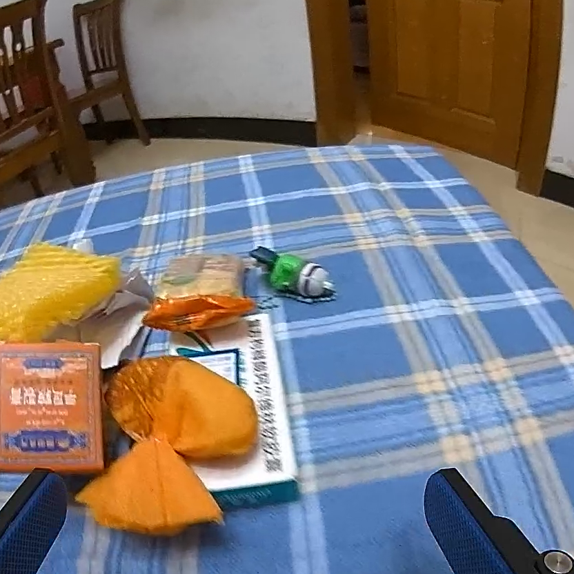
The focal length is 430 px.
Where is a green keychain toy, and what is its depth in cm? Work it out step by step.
Location: (294, 276)
Edge pixels: (259, 263), (335, 292)
Apparent size = sqrt((335 - 259)^2 + (292 - 263)^2) = 81 px
True size: about 4.4 cm
Depth = focal length * true size / apparent size = 430 * 4.4 / 81 = 23.4 cm
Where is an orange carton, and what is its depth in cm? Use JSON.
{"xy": [45, 388], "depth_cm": 14.0}
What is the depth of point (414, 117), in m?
1.676
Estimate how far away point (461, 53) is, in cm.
130.9
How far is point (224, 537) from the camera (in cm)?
15.0
